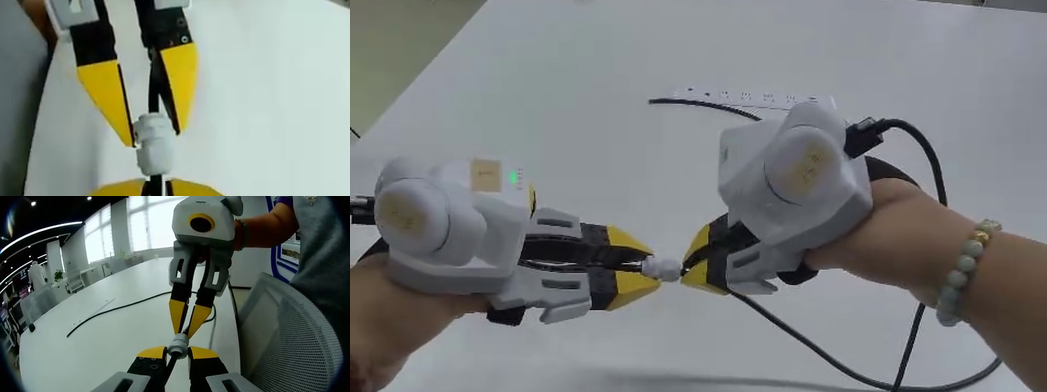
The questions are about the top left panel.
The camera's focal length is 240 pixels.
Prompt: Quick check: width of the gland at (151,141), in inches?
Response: 0.8 in.

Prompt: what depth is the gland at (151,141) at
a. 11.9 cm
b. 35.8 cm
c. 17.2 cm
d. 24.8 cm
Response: a. 11.9 cm

